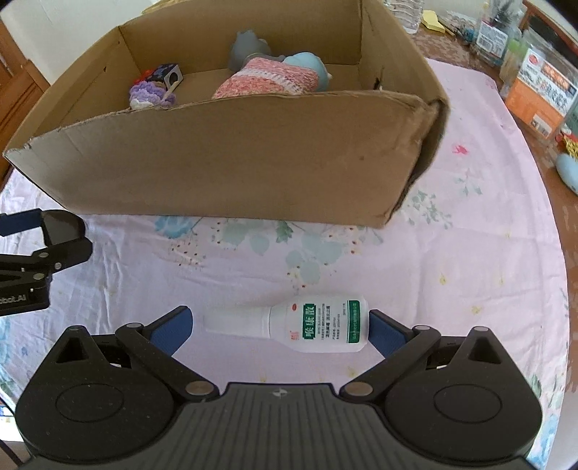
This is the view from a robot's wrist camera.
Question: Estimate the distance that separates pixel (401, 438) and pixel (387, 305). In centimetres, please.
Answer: Around 12.0 centimetres.

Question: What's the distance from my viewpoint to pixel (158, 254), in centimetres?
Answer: It's 18.2 centimetres away.

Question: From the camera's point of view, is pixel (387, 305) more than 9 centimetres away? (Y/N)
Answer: Y

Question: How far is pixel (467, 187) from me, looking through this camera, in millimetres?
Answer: Roughly 175 millimetres.

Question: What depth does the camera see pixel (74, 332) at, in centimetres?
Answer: 7.0 centimetres or so.

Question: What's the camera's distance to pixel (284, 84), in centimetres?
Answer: Close to 15.9 centimetres.

